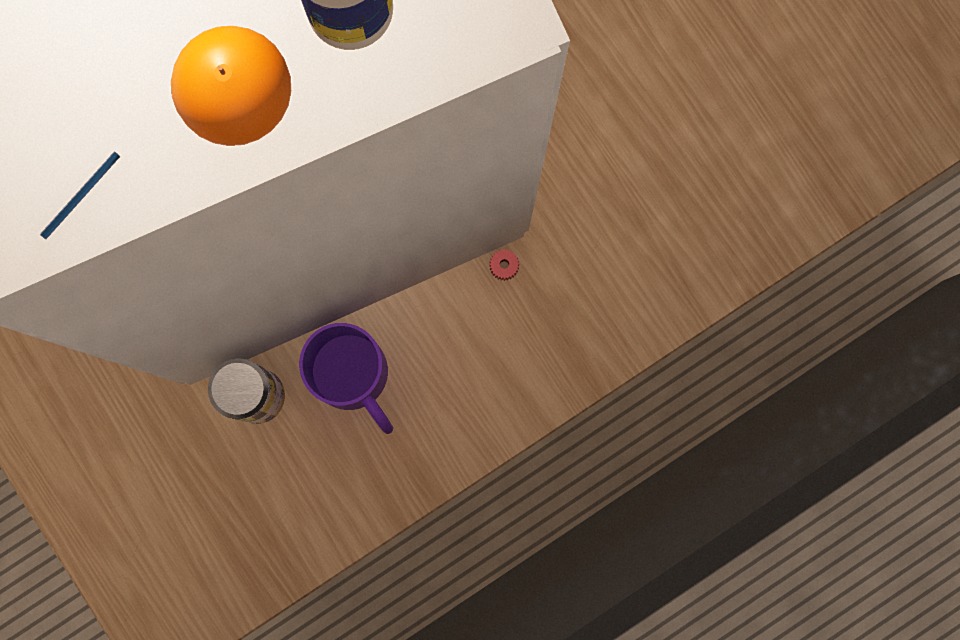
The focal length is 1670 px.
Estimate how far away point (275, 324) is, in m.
1.437
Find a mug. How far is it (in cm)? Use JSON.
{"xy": [345, 370], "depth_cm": 157.9}
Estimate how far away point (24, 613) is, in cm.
233.1
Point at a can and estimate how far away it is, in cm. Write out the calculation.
Location: (246, 391)
Edge pixels: (233, 418), (259, 365)
Apparent size = sqrt((259 - 233)**2 + (418 - 365)**2) = 59 px
Real size ~ 5.1 cm
Distance = focal length * real size / apparent size = 1670 * 5.1 / 59 = 144.4 cm
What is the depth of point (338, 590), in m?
2.335
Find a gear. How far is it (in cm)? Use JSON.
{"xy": [504, 258], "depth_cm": 157.5}
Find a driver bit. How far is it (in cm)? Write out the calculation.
Location: (80, 195)
Edge pixels: (43, 236), (117, 153)
Apparent size = sqrt((117 - 43)**2 + (236 - 153)**2) = 111 px
Real size ~ 6.0 cm
Distance = focal length * real size / apparent size = 1670 * 6.0 / 111 = 90.3 cm
